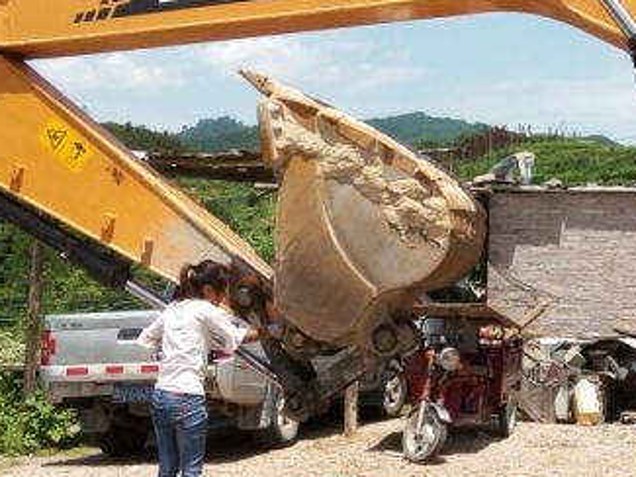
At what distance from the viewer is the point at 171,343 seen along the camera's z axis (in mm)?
7405

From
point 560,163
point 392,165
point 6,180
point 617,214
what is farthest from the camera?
point 560,163

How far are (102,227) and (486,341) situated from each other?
5173 millimetres

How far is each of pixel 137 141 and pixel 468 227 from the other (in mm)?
18798

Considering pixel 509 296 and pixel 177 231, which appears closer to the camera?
pixel 177 231

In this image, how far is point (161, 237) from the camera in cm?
782

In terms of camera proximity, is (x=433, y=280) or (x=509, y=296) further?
(x=509, y=296)

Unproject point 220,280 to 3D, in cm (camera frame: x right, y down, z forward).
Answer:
(-55, 24, 746)

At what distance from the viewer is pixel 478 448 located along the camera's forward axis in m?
11.7

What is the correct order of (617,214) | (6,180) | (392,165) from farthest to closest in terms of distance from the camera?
(617,214)
(6,180)
(392,165)

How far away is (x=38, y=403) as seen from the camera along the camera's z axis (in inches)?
485

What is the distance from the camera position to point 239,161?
14981mm

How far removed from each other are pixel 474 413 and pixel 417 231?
5.54m

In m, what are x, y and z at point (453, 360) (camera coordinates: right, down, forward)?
(1.14, 1.03, 11.02)

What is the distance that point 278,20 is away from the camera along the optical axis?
24.5 feet

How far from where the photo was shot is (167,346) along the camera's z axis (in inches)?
293

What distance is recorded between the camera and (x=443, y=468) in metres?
10.5

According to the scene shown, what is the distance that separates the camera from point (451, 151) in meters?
22.1

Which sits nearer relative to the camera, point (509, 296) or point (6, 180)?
point (6, 180)

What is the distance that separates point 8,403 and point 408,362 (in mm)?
3798

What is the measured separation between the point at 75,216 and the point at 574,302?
10.0m

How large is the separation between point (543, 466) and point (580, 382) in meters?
4.00

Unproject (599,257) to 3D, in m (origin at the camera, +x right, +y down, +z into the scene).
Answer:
(3.64, 0.24, 16.72)
